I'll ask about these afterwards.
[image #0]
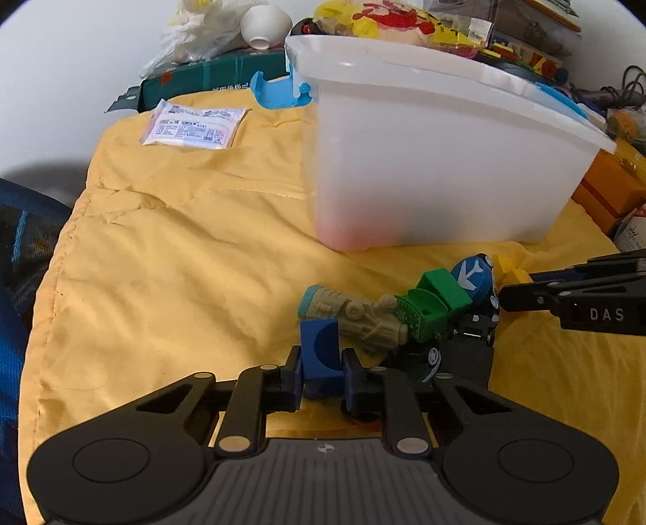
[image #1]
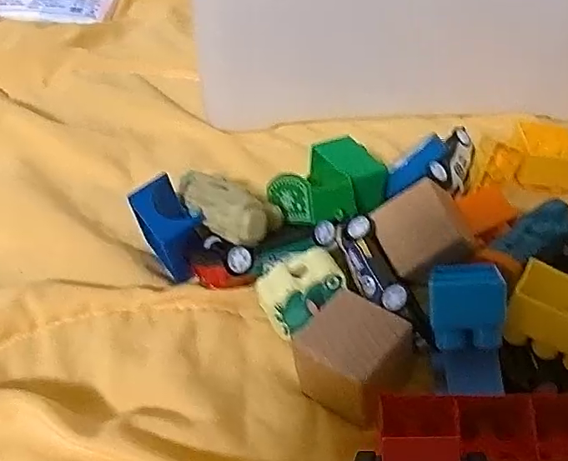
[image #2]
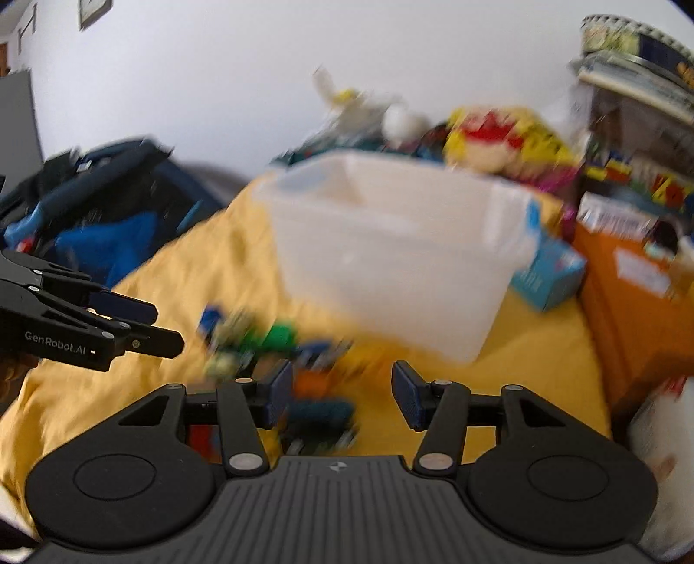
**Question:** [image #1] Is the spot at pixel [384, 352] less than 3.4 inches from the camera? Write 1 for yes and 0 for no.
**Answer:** 0

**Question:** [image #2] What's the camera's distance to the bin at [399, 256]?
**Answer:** 10.4 inches

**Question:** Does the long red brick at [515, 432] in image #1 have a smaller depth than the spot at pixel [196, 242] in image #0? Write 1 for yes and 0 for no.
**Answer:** 1

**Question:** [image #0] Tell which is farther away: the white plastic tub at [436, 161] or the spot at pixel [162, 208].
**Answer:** The spot at pixel [162, 208]

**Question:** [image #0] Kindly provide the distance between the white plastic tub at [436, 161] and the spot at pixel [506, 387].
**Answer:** 5.9 inches

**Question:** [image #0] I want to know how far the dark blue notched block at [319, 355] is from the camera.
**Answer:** 5.4 inches

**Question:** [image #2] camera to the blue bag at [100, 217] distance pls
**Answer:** 24.0 inches

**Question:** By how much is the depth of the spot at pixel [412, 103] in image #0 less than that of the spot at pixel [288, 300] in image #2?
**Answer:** 10.1 inches

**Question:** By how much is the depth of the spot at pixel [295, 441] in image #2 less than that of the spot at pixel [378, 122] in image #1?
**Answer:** 4.3 inches

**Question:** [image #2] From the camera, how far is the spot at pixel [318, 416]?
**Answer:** 9.6 inches

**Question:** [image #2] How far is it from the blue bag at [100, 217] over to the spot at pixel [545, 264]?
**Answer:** 35.4 inches

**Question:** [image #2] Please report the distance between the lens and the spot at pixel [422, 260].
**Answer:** 10.0 inches

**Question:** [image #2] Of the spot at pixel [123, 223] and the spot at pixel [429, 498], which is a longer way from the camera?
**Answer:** The spot at pixel [123, 223]

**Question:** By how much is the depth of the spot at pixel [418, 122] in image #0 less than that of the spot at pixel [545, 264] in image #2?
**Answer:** 8.2 inches

